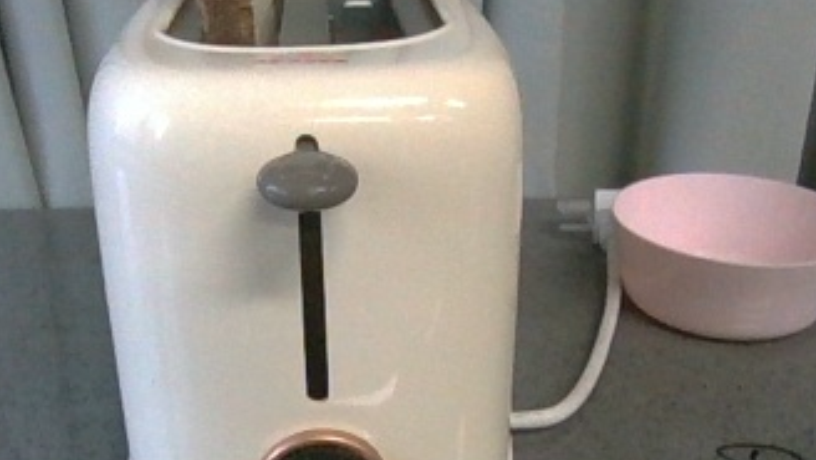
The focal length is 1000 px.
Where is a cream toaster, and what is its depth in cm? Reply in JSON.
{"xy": [309, 192], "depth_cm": 22.5}
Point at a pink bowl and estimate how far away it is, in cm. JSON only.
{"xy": [752, 272], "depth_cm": 42.8}
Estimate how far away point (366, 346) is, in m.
0.274
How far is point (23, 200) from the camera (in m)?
0.618
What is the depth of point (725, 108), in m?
0.603
